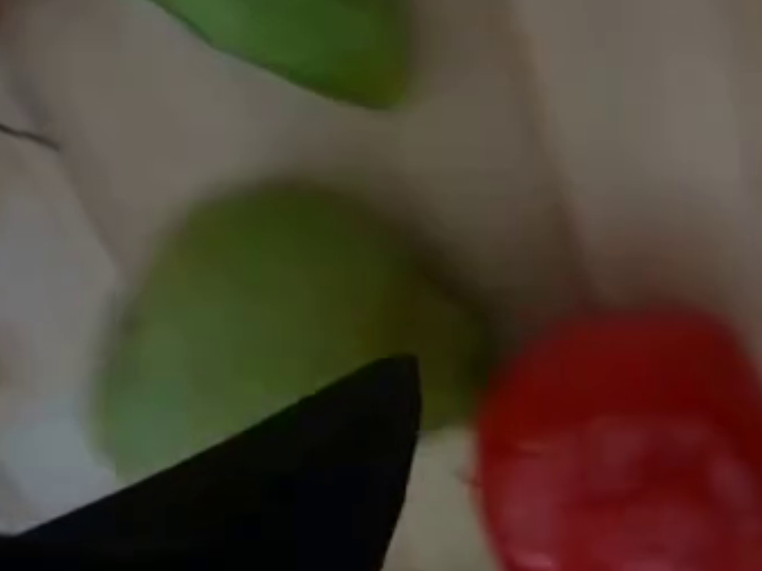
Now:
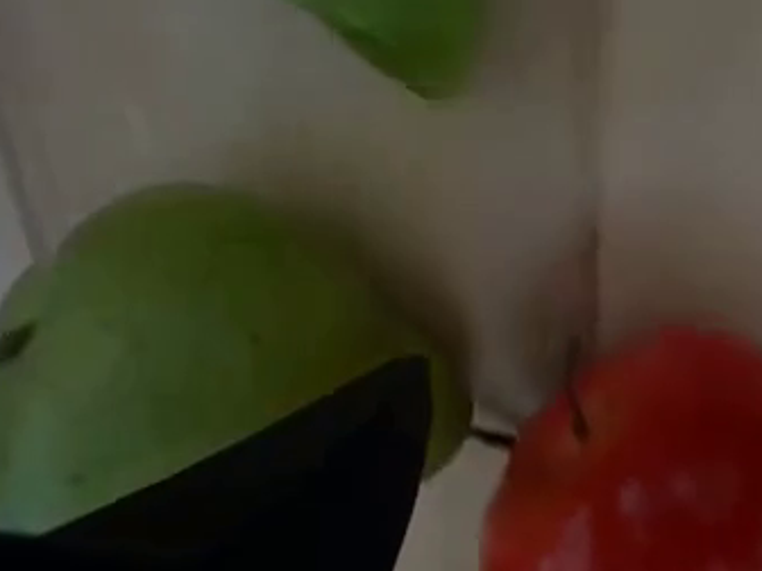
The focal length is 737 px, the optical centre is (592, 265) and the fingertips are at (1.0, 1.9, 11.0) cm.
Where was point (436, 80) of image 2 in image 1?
[379, 95]
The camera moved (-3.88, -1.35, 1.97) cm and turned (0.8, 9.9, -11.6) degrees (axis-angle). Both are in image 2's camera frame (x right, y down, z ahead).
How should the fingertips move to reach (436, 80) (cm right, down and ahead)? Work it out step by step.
Same point in image 1: (379, 95)
Lens distortion: small
With the camera's turn undone = (379, 95) rotated by (-0.8, -9.9, 11.6) degrees = (275, 40)
Shift in x = 275 - 436 = -161 px
Pixels from centre = 275 - 592 = -317 px
Depth = (focal length * move right - pixels from centre * move ahead) / shift = (737 * (-3.88) - (-317) * 1.97) / (-161) = (-2859.56 - (-624.49)) / (-161) = -2235.07 / (-161) = 13.9 cm
Right of the camera = (x - centre x) * depth / focal length = (436 - 592) * 13.9 / 737 = -2.9 cm
Down from the camera = (y - centre y) * depth / focal length = (80 - 265) * 13.9 / 737 = -3.5 cm
From the fingertips = (right, down, depth) - fingertips = (-2.9, -3.5, 13.9) - (1.0, 1.9, 11.0) = (-3.9, -5.4, 2.9) cm
Between the fingers? no
